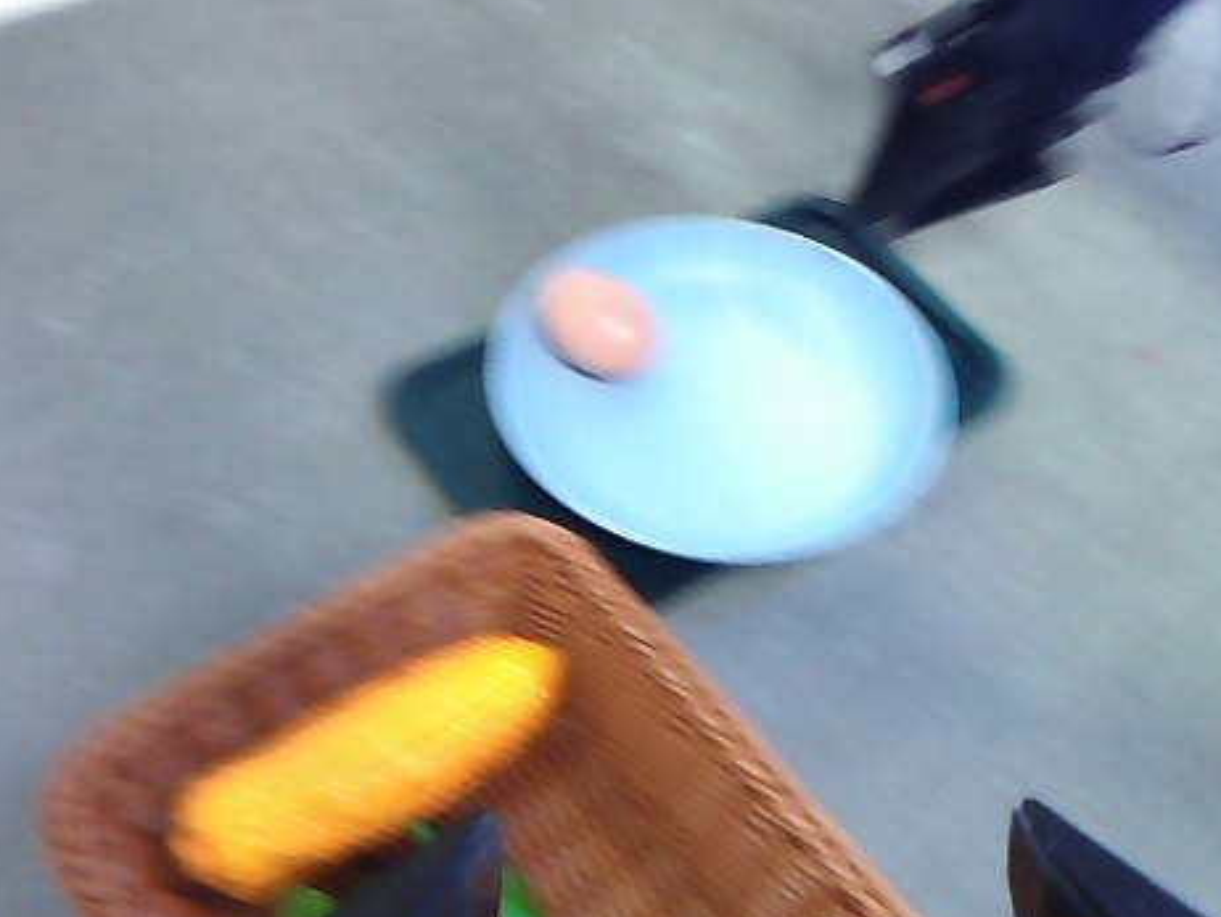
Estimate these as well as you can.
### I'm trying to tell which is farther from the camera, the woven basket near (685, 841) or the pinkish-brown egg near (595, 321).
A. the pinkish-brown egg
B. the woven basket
A

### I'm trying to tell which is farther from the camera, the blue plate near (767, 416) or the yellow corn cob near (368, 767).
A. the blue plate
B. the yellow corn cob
A

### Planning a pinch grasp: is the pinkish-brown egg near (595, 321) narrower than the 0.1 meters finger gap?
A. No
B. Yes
B

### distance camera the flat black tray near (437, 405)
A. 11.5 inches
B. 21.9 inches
B

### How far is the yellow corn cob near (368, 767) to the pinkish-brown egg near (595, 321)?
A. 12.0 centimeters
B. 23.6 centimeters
B

